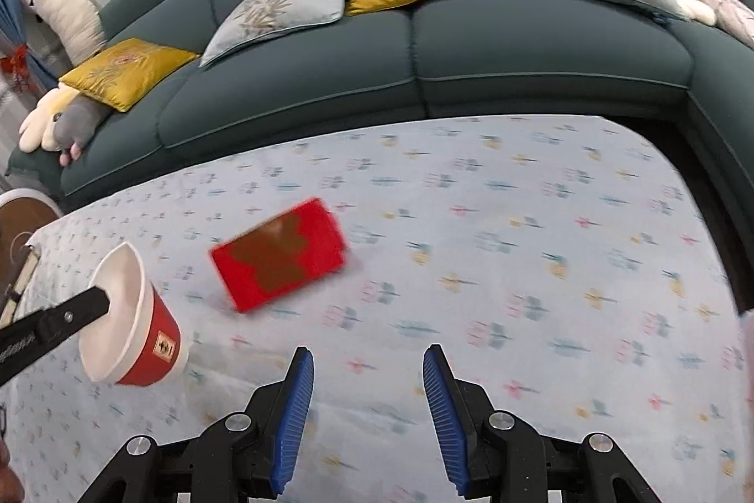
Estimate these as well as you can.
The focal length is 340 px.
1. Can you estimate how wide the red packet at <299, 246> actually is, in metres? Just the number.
0.052
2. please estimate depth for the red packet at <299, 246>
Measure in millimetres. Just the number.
233
